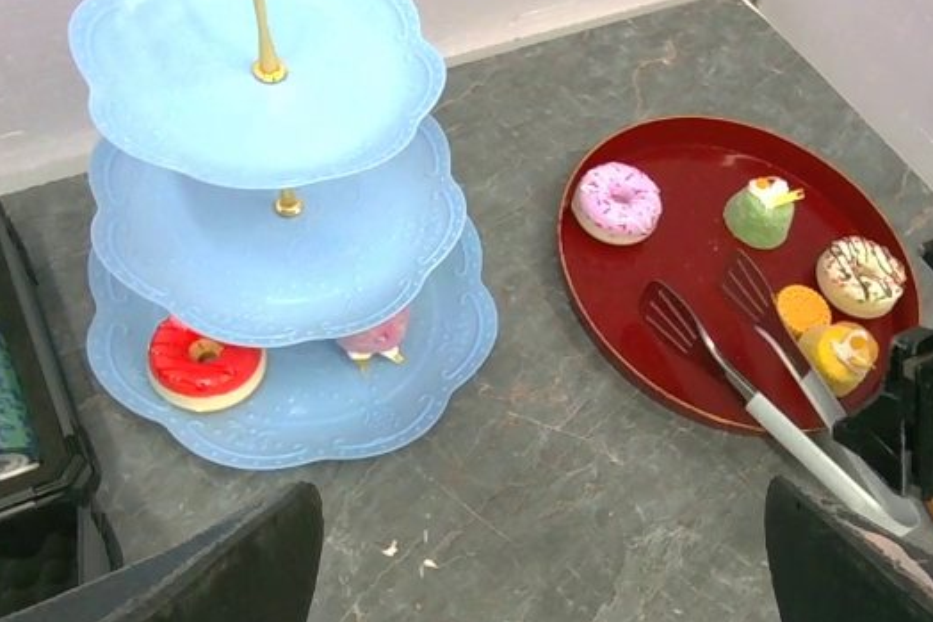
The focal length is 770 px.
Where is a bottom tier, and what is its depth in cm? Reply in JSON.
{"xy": [330, 409], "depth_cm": 49.3}
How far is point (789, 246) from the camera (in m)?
0.648
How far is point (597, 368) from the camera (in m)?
0.558
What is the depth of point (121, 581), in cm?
9.4
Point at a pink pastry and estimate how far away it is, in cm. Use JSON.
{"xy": [618, 202], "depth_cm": 60.5}
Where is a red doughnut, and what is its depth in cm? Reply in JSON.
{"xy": [205, 371], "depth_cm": 45.4}
